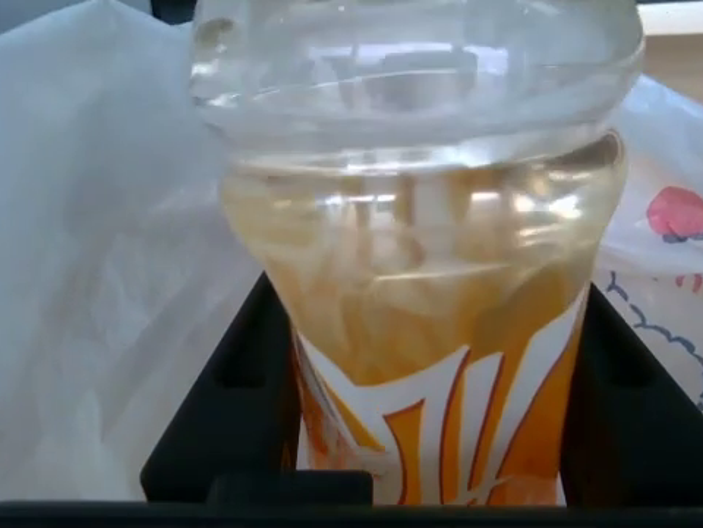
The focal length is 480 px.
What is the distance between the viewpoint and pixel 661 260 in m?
0.202

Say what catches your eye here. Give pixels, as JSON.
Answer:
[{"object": "bottle", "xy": [421, 279]}, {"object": "bag", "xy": [49, 294]}]

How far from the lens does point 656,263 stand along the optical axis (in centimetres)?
20.3

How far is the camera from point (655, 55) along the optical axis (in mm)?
380

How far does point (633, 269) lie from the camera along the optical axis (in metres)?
0.208

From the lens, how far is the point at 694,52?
0.373 meters

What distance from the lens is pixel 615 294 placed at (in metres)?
0.210

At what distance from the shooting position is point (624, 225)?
0.666 ft

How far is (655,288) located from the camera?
8.13 inches
